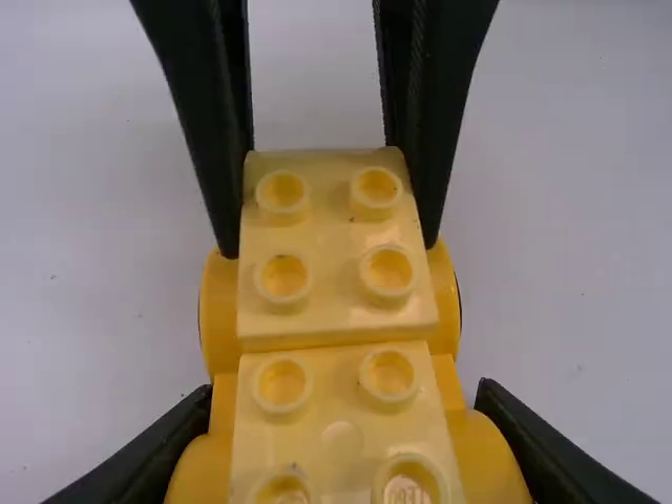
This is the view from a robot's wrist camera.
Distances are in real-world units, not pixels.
Pixel 125,36 lies at a distance from pixel 7,353 of about 221 millimetres.
The distance between the lens and pixel 163,181 is 165 millimetres.
In this image, the depth of pixel 125,36 is roughly 256 millimetres.
In this image, the depth of pixel 234,182 is roughly 74 millimetres.
Taking pixel 288,280 as the reference, pixel 622,406 is farther away by 31 millimetres.
